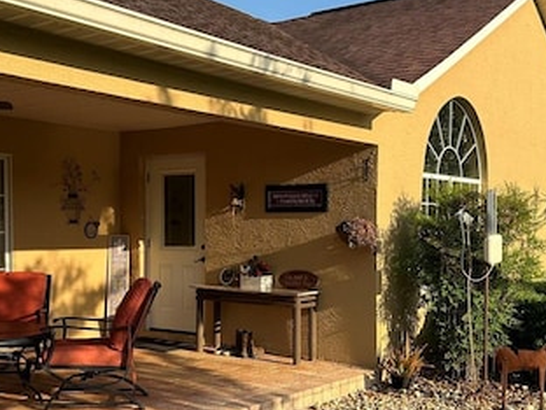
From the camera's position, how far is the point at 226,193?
9658 mm

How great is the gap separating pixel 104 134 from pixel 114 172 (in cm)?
55

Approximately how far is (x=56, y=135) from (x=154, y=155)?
1.32 m

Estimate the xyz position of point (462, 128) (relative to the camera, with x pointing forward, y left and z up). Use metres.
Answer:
(10.55, -2.56, 1.02)

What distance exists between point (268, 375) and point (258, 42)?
3.39 metres

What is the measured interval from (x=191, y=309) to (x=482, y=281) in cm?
400

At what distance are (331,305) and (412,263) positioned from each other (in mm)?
1037

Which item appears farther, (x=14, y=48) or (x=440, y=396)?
(x=440, y=396)

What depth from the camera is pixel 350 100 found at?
7.74m

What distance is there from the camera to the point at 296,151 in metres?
9.15

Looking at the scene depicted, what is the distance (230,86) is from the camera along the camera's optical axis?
6675 mm

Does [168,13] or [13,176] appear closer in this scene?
[168,13]

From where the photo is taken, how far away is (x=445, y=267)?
8327 mm

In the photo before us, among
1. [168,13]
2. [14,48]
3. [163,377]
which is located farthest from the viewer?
[163,377]

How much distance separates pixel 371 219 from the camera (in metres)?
8.51

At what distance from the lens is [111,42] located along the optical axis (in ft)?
17.5

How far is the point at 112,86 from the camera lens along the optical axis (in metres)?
5.51

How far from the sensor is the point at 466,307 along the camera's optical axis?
827 cm

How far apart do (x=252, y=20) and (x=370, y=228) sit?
328 centimetres

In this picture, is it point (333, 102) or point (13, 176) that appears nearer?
point (333, 102)

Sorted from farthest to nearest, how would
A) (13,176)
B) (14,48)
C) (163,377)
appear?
(13,176) > (163,377) > (14,48)

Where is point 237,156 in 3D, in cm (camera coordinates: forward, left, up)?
(958, 45, 59)

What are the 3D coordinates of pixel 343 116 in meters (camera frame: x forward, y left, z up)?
(8.16, -0.74, 0.92)
